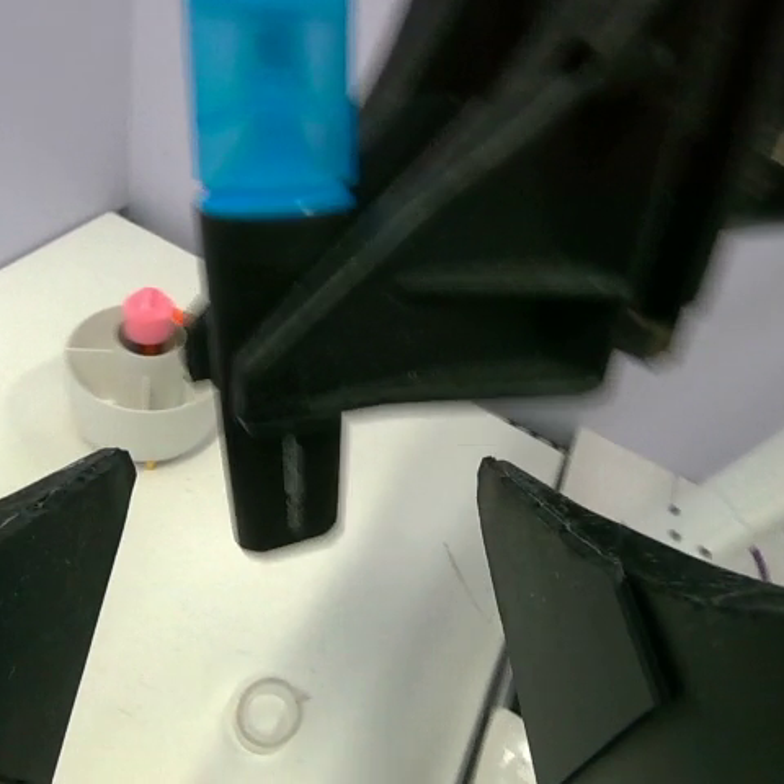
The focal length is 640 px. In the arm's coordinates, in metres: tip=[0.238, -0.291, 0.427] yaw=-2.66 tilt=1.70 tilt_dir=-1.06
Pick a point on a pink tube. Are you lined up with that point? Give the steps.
Pink tube: at (144, 316)
Spot straight below the gripper: (300, 469)
Error right in the image ≈ -0.104 m
Error up in the image ≈ 0.356 m
Image right, in the arm's axes = (cos(yaw), sin(yaw)) = (cos(-2.66), sin(-2.66)) = (-0.886, -0.463)
Image up, in the arm's axes = (-sin(yaw), cos(yaw)) = (0.463, -0.886)
Move = error right * image right + error up * image up = -0.104 * (-0.886, -0.463) + 0.356 * (0.463, -0.886) = (0.257, -0.267) m
Target = tip + move = (0.238, -0.291) + (0.257, -0.267) = (0.495, -0.558) m
Distance to move = sqrt(0.257^2 + (-0.267)^2) = 0.371 m
Lined up (within 0.02 m)? 0.371 >= 0.02, so no
